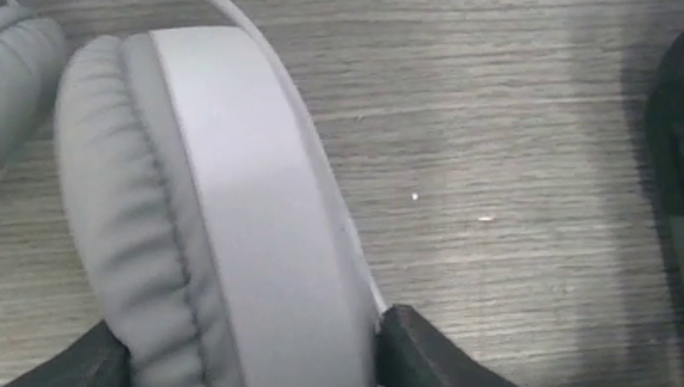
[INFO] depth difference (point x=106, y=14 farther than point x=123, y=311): 9 centimetres.
